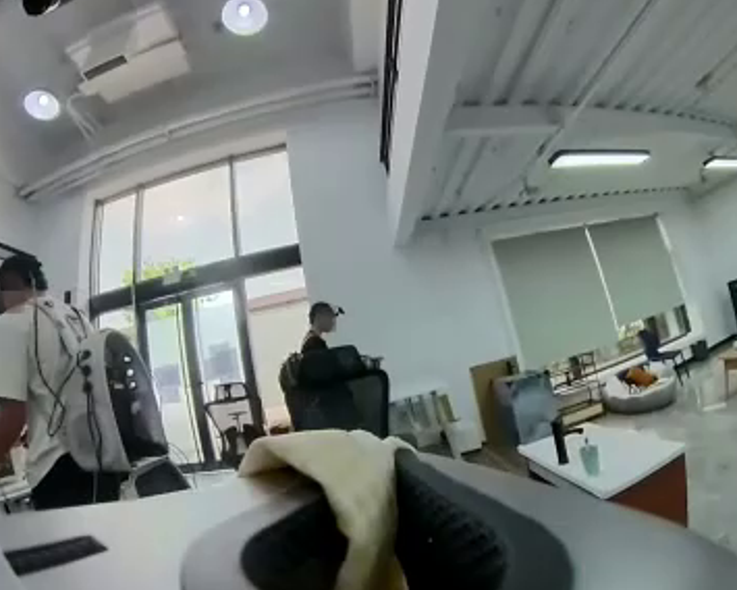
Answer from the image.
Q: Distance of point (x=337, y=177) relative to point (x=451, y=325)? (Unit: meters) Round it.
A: The straight-line distance between point (x=451, y=325) and point (x=337, y=177) is 2.40 meters.
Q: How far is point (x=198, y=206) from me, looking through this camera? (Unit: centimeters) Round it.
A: Point (x=198, y=206) is at a depth of 435 centimeters.
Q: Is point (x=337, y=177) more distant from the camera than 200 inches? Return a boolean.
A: false
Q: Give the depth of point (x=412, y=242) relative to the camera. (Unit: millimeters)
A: The range from the camera to point (x=412, y=242) is 3811 millimeters.
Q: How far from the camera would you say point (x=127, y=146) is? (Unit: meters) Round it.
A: From where the picture was taken, point (x=127, y=146) is about 3.81 meters away.
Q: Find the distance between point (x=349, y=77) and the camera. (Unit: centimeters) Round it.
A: In camera coordinates, point (x=349, y=77) has a depth of 387 centimeters.
